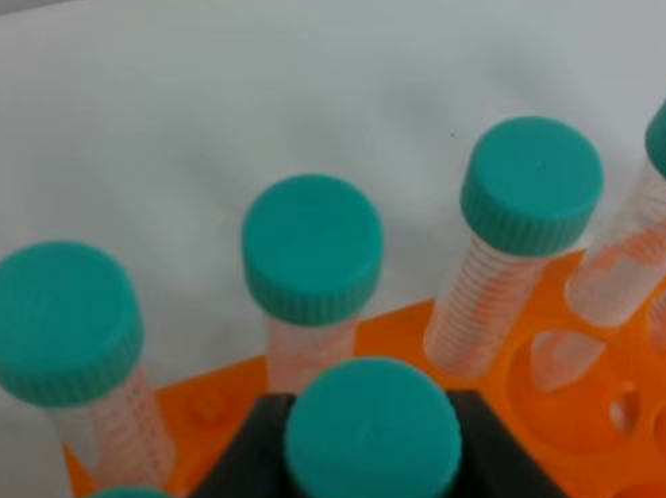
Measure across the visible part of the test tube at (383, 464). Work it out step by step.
Actual span ≈ 1.9 cm
Endpoints: (284, 464), (459, 464)
Span in pixels = 459 - 284 = 175 px
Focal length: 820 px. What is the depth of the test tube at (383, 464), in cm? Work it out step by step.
Depth = focal length · actual span / span in pixels = 820 · 1.9 / 175 = 8.9 cm
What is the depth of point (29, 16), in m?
0.329
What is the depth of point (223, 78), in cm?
30.8
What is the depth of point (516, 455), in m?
0.090
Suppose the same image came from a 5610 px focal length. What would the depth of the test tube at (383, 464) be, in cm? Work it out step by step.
Depth = focal length · actual span / span in pixels = 5610 · 1.9 / 175 = 60.9 cm
